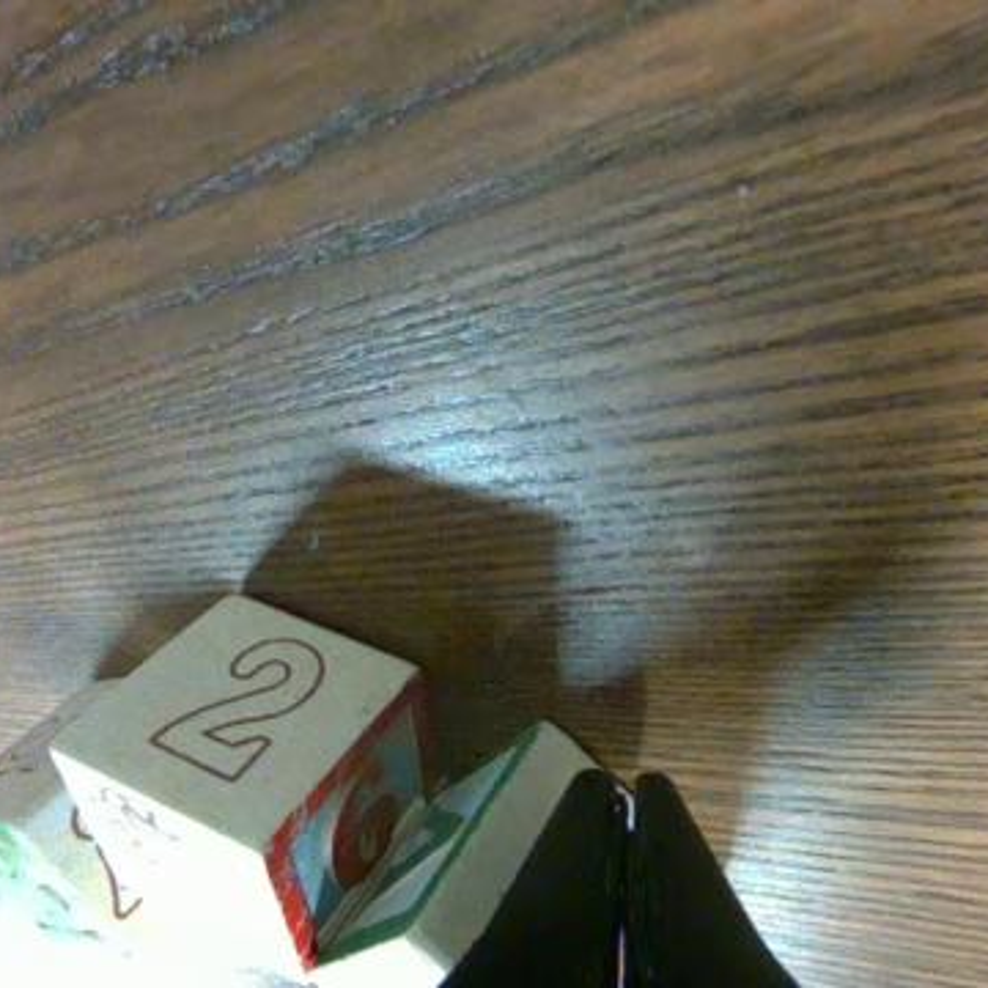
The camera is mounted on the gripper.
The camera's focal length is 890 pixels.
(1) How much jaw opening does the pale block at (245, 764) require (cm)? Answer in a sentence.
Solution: The pale block at (245, 764) measures 3.7 cm across.
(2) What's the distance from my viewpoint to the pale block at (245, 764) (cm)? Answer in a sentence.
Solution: In this image, the depth of the pale block at (245, 764) is roughly 9.7 cm.
